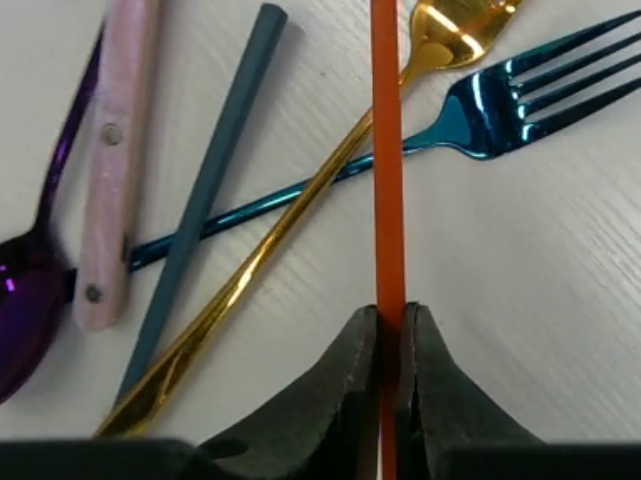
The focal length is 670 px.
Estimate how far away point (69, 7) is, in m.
0.191
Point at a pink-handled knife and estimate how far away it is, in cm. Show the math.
Location: (125, 74)
Edge pixels: (100, 75), (151, 81)
Span in the image = √((151 - 100)² + (81 - 75)²) = 51 px
Physical span ≈ 1.3 cm
Distance = focal length · physical span / span in the image = 670 · 1.3 / 51 = 17.1 cm
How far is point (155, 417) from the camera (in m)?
0.201
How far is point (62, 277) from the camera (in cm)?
19.5
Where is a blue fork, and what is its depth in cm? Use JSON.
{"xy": [490, 111], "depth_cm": 17.8}
